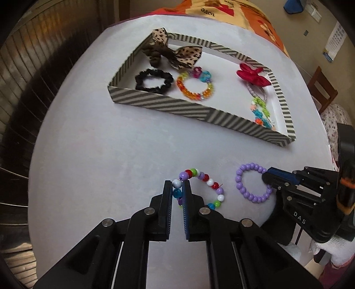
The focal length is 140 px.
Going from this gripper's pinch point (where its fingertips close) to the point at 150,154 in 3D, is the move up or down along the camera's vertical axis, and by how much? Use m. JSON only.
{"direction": "up", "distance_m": 0.028}

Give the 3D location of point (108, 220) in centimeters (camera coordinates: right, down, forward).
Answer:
(-4.2, 4.3, 6.6)

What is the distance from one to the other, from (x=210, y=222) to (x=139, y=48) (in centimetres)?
29.8

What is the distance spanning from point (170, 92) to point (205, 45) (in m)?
0.19

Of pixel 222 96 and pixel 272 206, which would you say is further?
pixel 222 96

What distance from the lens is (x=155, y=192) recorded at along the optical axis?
0.519 ft

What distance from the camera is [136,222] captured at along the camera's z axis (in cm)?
6.7

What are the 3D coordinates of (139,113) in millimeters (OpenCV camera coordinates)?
(-56, -52, 191)

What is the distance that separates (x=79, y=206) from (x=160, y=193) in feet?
0.37

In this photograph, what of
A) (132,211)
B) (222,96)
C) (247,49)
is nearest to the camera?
(132,211)

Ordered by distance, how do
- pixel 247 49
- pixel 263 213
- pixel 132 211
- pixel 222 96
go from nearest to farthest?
pixel 132 211, pixel 263 213, pixel 222 96, pixel 247 49

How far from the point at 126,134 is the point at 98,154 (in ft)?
0.16

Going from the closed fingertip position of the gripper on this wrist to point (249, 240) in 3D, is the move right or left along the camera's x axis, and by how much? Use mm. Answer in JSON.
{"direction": "right", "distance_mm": 37}

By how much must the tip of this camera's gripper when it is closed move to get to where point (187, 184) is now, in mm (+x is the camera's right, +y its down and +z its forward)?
(9, -5, -16)

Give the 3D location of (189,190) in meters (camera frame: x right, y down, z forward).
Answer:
(0.009, 0.033, 0.104)

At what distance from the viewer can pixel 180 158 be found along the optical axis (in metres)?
0.18

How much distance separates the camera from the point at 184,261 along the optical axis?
0.13 meters

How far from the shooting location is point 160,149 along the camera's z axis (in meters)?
0.18

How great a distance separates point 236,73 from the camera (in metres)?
0.27

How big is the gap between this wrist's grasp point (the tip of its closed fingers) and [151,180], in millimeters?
45

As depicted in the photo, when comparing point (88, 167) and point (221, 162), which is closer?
point (88, 167)

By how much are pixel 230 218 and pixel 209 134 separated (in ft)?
0.41

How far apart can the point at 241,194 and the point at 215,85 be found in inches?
7.93

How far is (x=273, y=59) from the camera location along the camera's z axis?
317mm

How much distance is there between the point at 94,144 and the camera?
164mm

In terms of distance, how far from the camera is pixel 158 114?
0.637 ft
